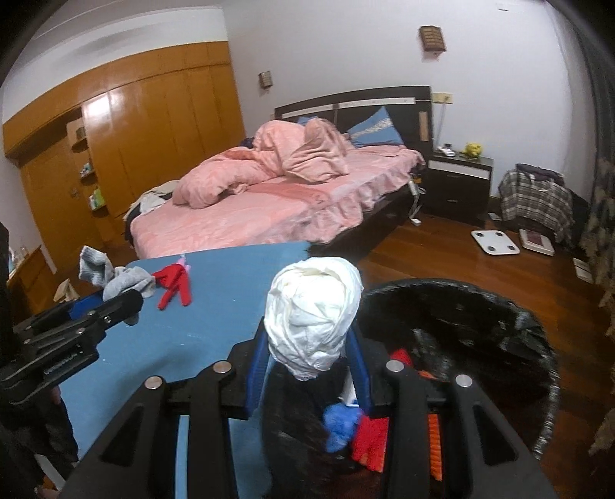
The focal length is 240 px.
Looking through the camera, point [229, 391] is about 7 centimeters away.
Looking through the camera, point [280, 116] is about 256 centimeters away.
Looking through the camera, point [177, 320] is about 36 centimeters away.
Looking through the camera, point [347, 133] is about 188 centimeters away.
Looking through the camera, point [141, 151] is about 222 centimeters away.
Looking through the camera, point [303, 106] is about 226 centimeters away.
